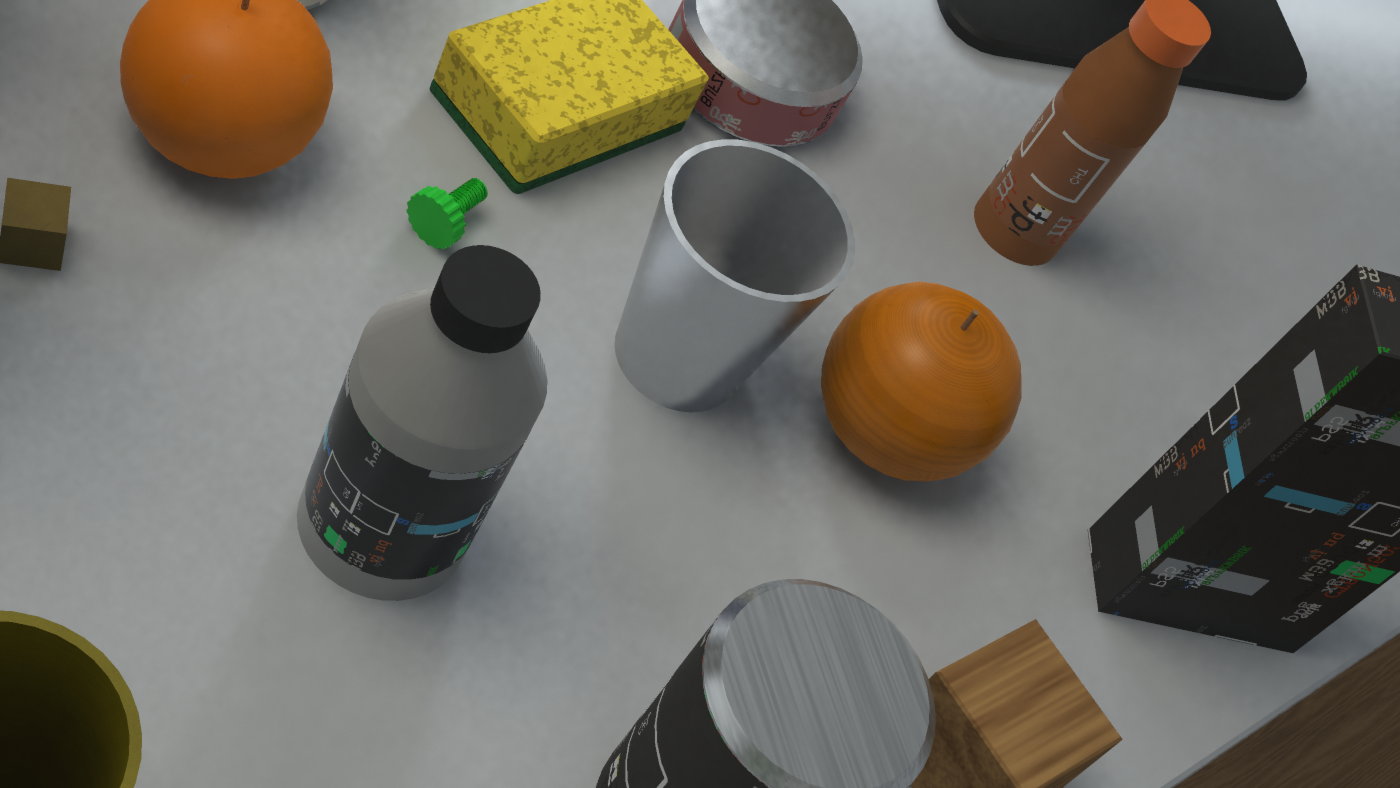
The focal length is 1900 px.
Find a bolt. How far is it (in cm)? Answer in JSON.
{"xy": [443, 212], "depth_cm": 71.9}
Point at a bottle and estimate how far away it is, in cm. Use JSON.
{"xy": [1090, 133], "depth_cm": 79.1}
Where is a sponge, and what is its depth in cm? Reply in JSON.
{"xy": [565, 86], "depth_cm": 76.2}
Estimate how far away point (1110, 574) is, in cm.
74.9
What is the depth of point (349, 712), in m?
0.61
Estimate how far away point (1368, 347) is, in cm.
62.4
